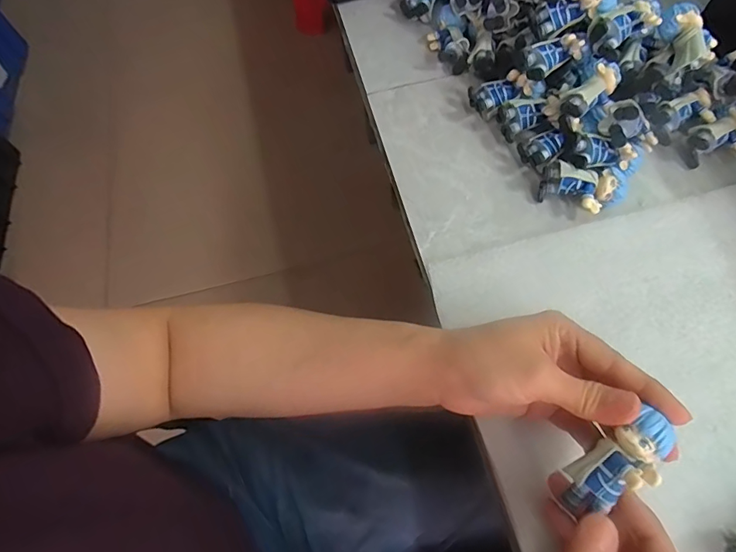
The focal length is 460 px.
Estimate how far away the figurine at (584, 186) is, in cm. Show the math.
Opposite edges: (538, 185), (626, 189)
Real size ≈ 6.6 cm
Size in pixels = √((626 − 538)² + (189 − 185)²) = 88 px
Distance = focal length × real size / size in pixels = 460 × 6.6 / 88 = 34.5 cm
